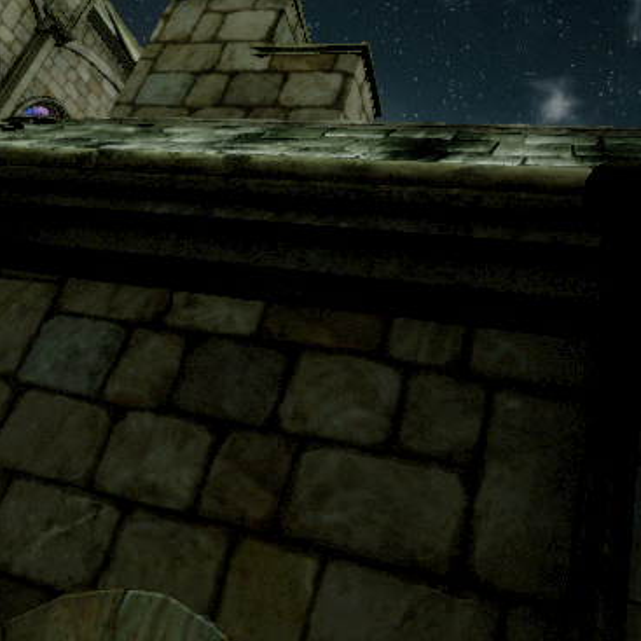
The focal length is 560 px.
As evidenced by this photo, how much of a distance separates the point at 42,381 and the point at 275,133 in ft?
7.91

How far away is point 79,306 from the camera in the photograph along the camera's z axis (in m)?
2.22

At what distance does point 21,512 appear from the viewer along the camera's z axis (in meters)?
1.89

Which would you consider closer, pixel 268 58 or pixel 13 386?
pixel 13 386

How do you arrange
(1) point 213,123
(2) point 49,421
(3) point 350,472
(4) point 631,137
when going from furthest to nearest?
(1) point 213,123 → (4) point 631,137 → (2) point 49,421 → (3) point 350,472

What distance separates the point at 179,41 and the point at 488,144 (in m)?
3.66

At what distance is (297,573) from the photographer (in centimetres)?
153

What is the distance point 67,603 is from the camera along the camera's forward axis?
169 cm

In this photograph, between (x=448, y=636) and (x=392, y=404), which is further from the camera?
(x=392, y=404)

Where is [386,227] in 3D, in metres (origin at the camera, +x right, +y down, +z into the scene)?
(0.22, -0.29, 1.75)

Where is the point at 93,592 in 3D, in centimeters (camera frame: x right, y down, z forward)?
(-64, 78, 168)

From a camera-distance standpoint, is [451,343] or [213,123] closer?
[451,343]

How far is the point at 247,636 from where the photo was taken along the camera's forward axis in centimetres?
150

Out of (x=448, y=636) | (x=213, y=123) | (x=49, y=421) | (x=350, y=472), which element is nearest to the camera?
(x=448, y=636)

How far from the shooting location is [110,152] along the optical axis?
2.16 meters

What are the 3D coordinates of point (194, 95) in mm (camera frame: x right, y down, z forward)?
(-1062, -1973, 5134)

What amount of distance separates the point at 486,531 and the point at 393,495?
0.88ft

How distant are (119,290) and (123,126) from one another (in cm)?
277

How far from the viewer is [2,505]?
76.0 inches

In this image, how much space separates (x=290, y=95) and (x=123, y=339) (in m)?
3.34

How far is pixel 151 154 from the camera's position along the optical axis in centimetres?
209

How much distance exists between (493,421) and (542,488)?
22 centimetres

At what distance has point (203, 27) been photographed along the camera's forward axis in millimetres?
5563
